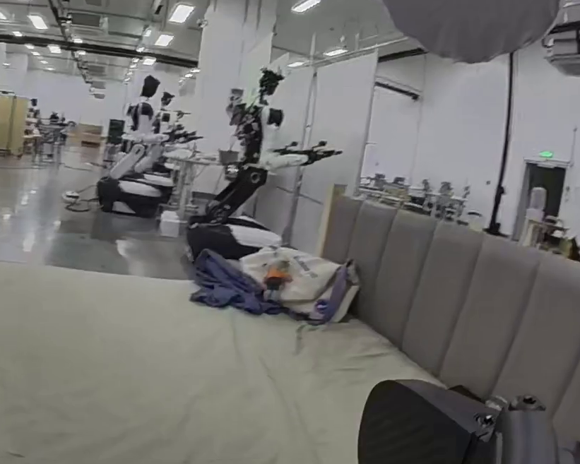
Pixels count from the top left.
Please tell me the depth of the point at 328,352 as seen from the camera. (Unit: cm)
99.2 centimetres
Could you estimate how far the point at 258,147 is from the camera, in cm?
283.7 centimetres
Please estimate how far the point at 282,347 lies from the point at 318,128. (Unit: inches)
116.0 inches
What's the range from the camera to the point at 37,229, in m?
2.946 metres
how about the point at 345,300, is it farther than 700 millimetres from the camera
Yes
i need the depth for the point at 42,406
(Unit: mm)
503 millimetres
